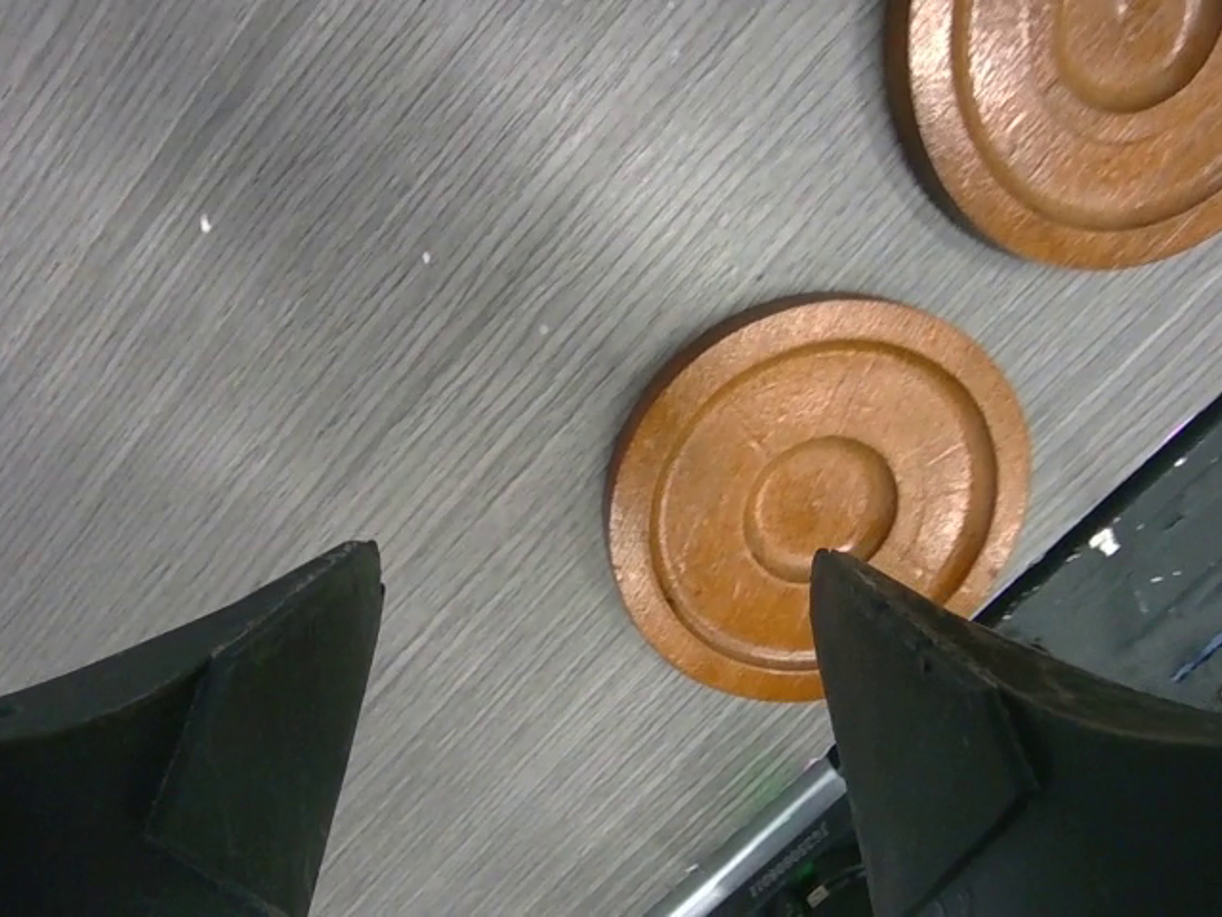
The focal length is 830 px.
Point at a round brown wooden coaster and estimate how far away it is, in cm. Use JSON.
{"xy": [823, 430], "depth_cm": 20.1}
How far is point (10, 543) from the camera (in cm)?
19.0
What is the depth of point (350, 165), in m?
0.17
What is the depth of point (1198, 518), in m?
0.23
